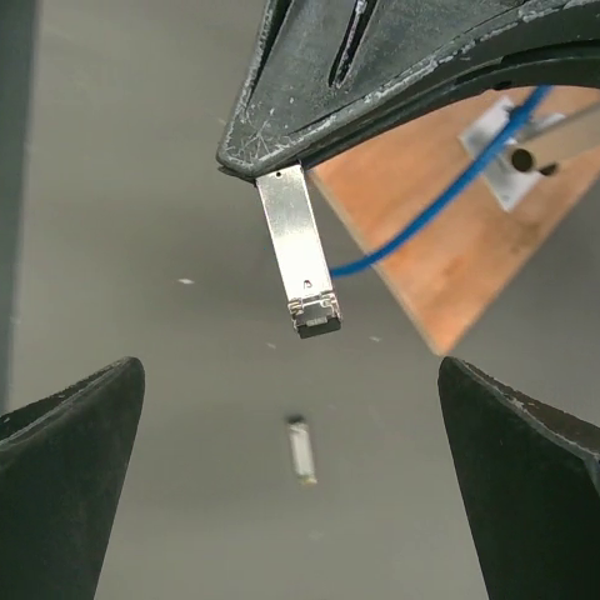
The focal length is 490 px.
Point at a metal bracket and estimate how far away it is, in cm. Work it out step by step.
Pixel: (313, 306)
Edges: (277, 170), (320, 334)
Apparent span = sqrt((320 - 277)^2 + (334 - 170)^2) = 170 px
Real span: about 4.8 cm
Depth = focal length * real span / apparent span = 490 * 4.8 / 170 = 13.8 cm
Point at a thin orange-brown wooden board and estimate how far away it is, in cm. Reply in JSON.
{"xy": [446, 275], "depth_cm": 49.8}
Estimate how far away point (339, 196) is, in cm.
45.2
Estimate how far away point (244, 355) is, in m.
0.41
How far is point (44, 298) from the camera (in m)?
0.35
